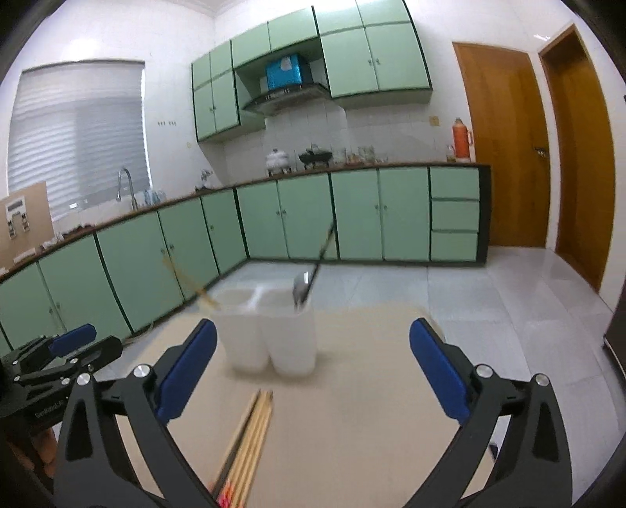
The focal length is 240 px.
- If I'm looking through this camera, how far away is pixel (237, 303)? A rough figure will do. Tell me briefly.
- Looking through the camera, pixel (237, 303) is about 36 cm away.
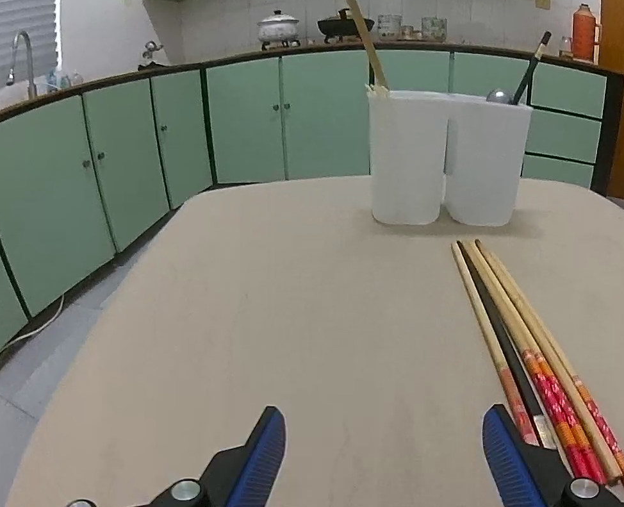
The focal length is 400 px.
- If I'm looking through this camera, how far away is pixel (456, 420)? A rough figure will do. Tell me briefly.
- Looking through the camera, pixel (456, 420) is about 16 cm away.
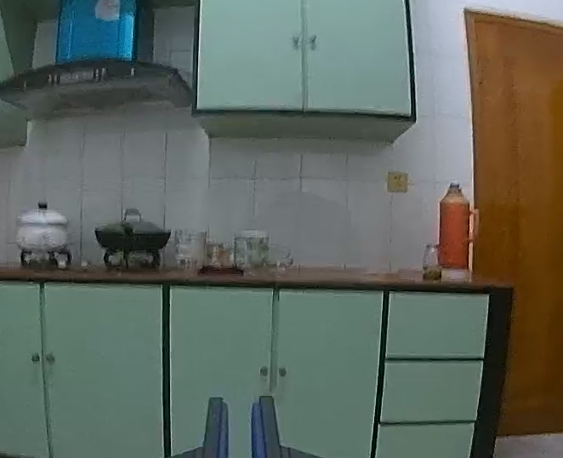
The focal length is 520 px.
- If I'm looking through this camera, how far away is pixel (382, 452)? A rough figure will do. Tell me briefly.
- Looking through the camera, pixel (382, 452) is about 168 cm away.
